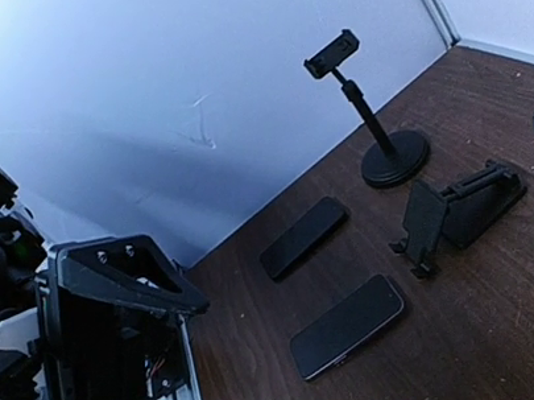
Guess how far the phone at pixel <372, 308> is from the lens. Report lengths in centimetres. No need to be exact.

49 centimetres

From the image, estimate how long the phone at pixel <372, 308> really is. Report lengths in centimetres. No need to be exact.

15 centimetres

